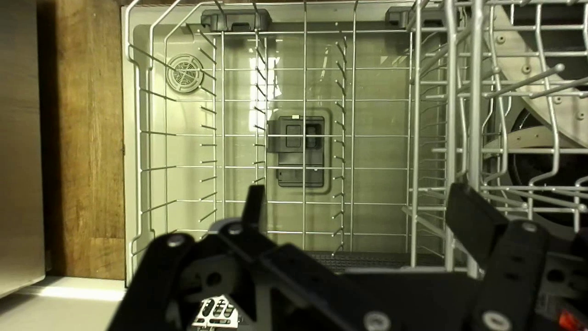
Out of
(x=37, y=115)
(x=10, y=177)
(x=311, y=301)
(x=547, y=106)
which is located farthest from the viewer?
(x=37, y=115)

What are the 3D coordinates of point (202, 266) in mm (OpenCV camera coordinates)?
(-30, 33, 109)

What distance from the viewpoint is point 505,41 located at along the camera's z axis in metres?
0.342

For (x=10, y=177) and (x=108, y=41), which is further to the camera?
(x=108, y=41)

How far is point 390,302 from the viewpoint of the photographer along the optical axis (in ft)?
0.277

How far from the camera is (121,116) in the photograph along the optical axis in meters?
0.917

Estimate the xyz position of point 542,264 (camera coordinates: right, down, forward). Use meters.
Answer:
(0.067, 0.027, 0.092)

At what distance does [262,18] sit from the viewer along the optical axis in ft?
2.075

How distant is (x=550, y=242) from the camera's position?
0.116m

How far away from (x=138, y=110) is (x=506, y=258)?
53.0 centimetres

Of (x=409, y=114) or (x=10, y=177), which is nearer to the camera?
(x=409, y=114)

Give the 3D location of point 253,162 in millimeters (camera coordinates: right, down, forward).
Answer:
(-87, -8, 697)

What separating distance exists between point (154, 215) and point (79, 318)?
0.965 ft

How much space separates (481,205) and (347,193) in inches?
21.75

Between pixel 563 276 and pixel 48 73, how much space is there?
1152mm

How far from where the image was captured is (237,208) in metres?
0.703

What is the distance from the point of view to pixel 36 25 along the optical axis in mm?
842

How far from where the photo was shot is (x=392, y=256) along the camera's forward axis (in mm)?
652

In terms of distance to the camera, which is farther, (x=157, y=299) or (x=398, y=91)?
(x=398, y=91)

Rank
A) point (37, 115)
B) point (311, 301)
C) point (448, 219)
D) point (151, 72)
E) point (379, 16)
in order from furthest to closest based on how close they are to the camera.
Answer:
point (37, 115)
point (151, 72)
point (379, 16)
point (448, 219)
point (311, 301)

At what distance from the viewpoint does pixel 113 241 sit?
3.066 feet

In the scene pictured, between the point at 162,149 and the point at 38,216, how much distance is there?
0.421 metres

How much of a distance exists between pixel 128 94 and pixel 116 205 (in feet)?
1.210
